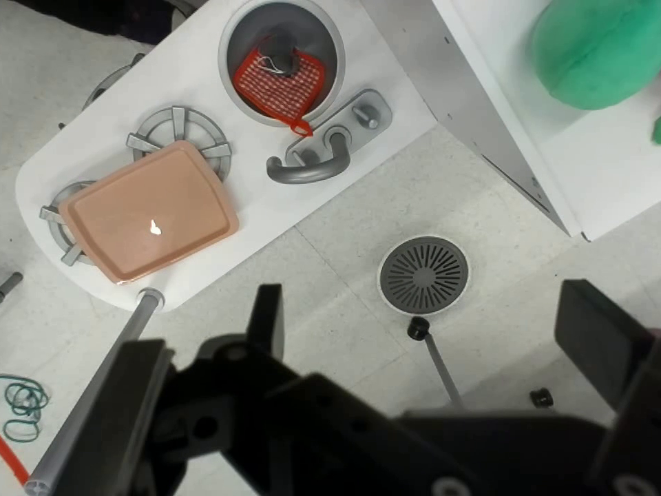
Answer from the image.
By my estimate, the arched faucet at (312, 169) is 0.543 m from the camera.
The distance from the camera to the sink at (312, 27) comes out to 0.658 m.
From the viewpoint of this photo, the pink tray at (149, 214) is 0.711 m away.
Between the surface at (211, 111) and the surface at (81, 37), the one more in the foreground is the surface at (211, 111).
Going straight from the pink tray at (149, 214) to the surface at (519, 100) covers 0.550 m.
